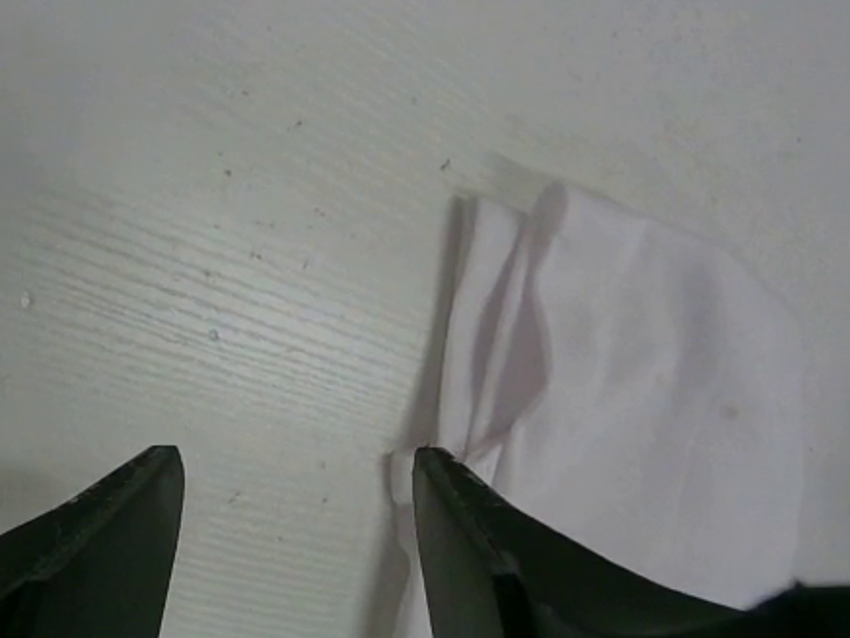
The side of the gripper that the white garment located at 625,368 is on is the right.
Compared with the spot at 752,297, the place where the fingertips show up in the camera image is lower.
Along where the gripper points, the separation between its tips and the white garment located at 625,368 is 9 centimetres.
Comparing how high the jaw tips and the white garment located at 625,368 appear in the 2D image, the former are lower.
